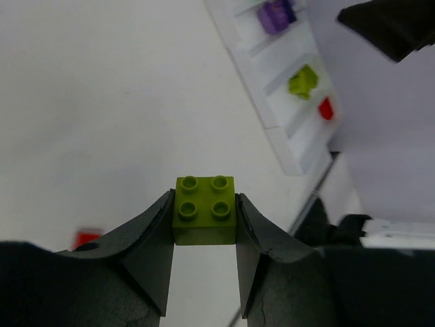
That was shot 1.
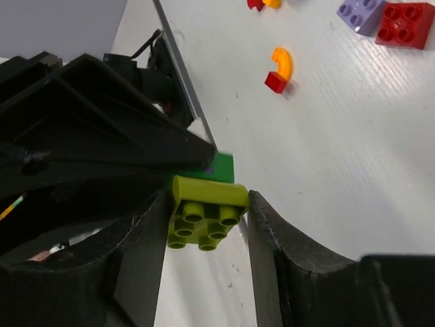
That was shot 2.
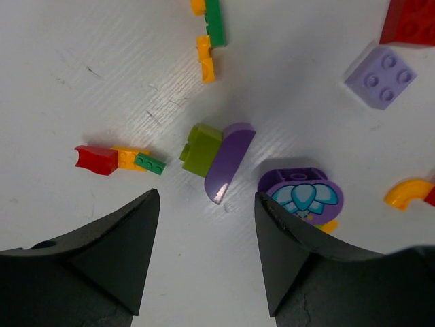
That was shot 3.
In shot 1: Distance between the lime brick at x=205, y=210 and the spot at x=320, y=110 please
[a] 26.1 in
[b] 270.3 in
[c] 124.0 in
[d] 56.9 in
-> a
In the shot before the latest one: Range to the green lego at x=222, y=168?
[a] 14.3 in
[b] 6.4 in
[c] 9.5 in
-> b
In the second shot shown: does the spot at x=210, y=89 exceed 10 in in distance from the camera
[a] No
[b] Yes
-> b
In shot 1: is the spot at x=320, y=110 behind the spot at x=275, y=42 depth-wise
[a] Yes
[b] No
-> a
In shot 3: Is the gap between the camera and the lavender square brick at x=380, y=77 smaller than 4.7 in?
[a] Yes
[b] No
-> b
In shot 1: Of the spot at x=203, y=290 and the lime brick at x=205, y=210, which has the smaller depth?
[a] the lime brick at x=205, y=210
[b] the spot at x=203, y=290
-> a
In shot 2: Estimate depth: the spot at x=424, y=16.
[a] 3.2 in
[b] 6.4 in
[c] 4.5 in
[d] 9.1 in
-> d
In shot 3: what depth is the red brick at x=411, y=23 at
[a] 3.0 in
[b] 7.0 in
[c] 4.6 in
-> b
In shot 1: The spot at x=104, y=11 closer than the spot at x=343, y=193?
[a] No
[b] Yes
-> b
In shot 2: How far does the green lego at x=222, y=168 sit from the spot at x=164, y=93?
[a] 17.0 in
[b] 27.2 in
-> a
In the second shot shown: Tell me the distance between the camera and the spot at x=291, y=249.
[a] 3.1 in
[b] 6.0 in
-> a
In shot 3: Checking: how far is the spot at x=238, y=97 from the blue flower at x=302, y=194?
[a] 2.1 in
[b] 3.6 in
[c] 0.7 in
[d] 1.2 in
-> b
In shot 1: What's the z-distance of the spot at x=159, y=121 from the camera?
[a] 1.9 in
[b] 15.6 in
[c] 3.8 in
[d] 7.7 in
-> b
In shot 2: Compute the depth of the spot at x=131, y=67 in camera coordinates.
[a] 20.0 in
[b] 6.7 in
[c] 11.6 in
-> a
